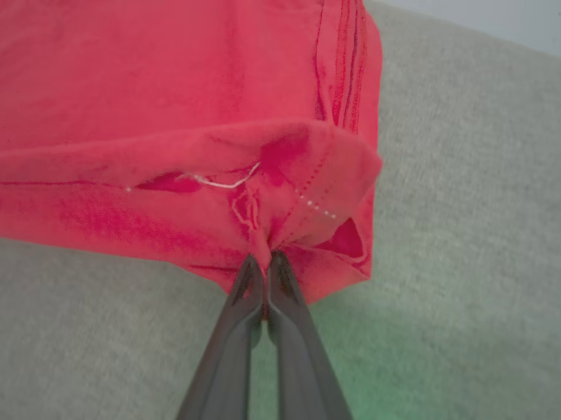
For the log: distance between the surface at x=218, y=107 and the surface at x=172, y=67?
(1) 8.1 centimeters (2) 4.1 centimeters
=> 2
how far the surface at x=408, y=48 from the surface at x=516, y=396
(1) 19.7 centimeters (2) 12.9 centimeters
=> 1
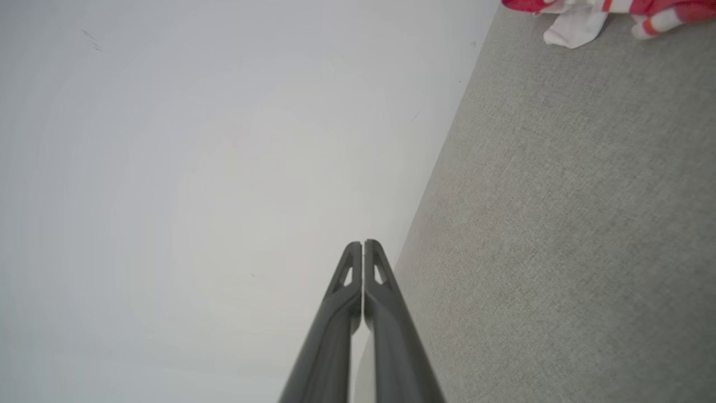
For the log: distance between the surface at x=252, y=277 and the surface at x=81, y=244?
(1) 18.0 centimeters (2) 39.6 centimeters
=> 2
how far the surface at x=495, y=64 from the surface at x=583, y=263
(1) 24.5 centimeters (2) 52.4 centimeters
=> 1
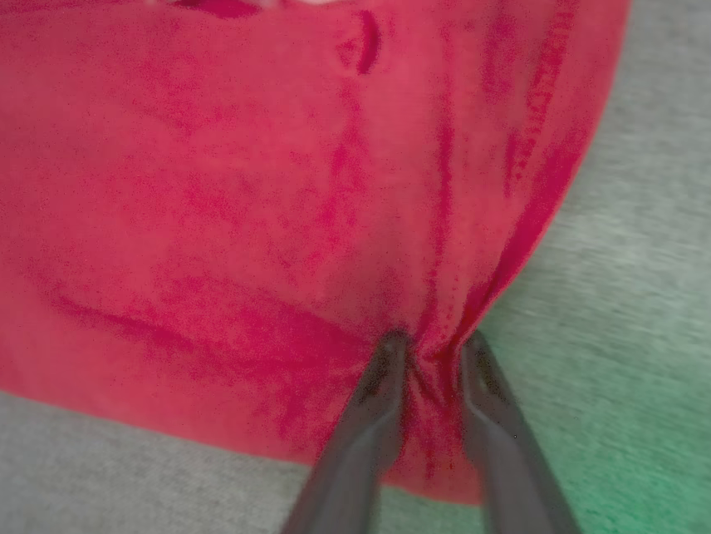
For the log: distance between the surface at x=171, y=220 and the surface at x=694, y=92?
(1) 11.6 centimeters (2) 34.0 centimeters (3) 58.2 centimeters (4) 19.8 centimeters
=> 1
how far the surface at x=632, y=284 from the surface at x=326, y=220
(1) 6.5 centimeters (2) 4.0 centimeters (3) 10.5 centimeters
=> 1
